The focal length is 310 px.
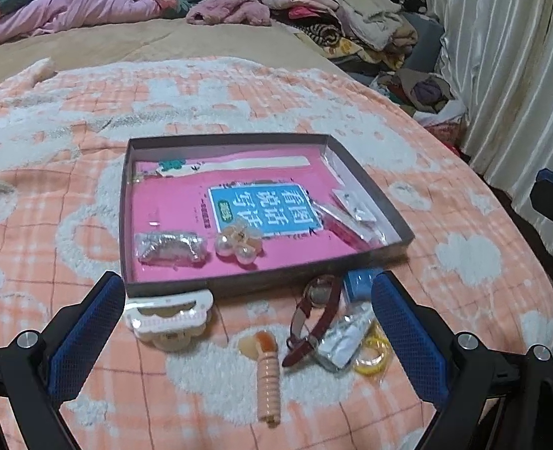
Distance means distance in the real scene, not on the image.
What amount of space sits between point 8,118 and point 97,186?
0.320 meters

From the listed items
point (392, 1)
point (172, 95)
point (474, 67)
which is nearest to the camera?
point (172, 95)

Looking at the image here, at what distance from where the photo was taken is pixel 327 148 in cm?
47.4

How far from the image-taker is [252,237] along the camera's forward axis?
30.1cm

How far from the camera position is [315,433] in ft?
0.684

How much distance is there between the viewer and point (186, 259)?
28.5 cm

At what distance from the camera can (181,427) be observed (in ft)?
0.623

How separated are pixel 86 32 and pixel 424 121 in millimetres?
1631

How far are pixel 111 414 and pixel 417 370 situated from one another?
0.218 metres

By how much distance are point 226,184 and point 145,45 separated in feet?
2.493

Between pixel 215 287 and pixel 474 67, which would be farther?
pixel 474 67

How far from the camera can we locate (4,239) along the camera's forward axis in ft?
0.800

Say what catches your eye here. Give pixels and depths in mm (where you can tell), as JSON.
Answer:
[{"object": "dark red watch", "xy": [315, 319]}, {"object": "peach ribbed clip", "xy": [268, 379], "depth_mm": 223}, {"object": "blue packet", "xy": [360, 283], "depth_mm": 298}, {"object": "silver foil packet", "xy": [172, 247], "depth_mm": 280}]

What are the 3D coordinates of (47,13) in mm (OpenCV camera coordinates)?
(-998, -911, 835)

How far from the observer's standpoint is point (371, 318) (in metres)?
0.268

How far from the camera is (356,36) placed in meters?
1.518

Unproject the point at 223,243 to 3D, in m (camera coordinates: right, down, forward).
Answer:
(-0.050, 0.018, 0.295)

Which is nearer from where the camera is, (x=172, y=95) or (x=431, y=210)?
(x=431, y=210)
